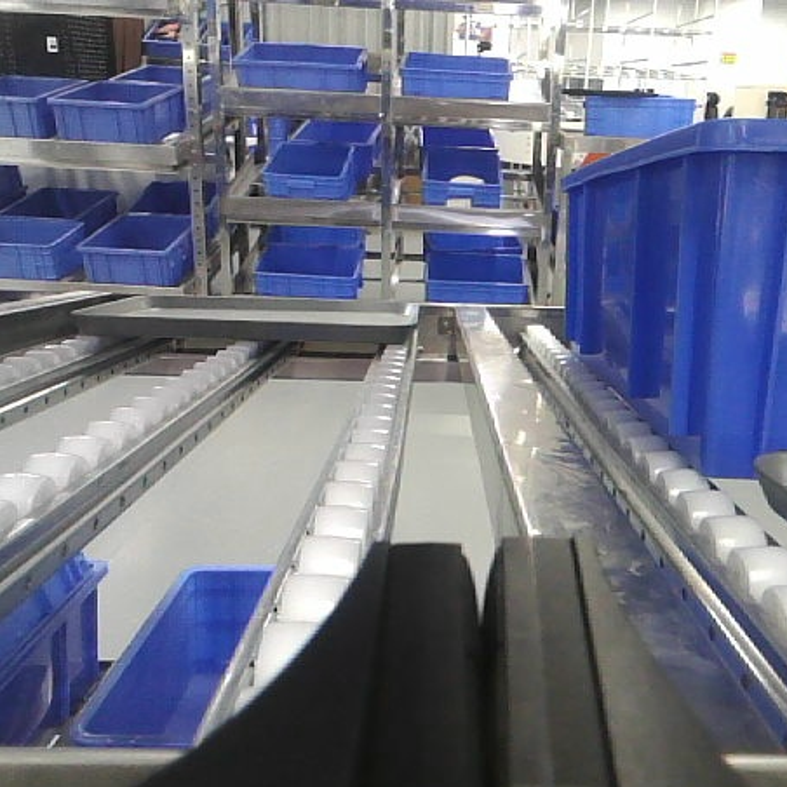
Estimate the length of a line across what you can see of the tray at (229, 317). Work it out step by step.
Physical size ≈ 34.1 cm
Edge pixels: (73, 314), (415, 322)
Size in pixels = √((415 − 73)² + (322 − 314)²) = 342 px
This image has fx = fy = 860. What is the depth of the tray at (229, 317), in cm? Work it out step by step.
Distance from the camera = focal length × physical size / size in pixels = 860 × 34.1 / 342 = 85.7 cm
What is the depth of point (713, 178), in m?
0.411
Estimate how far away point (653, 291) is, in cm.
52.5
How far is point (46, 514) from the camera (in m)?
0.394
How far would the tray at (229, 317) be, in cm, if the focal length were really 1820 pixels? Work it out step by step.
Distance from the camera = focal length × physical size / size in pixels = 1820 × 34.1 / 342 = 181.5 cm
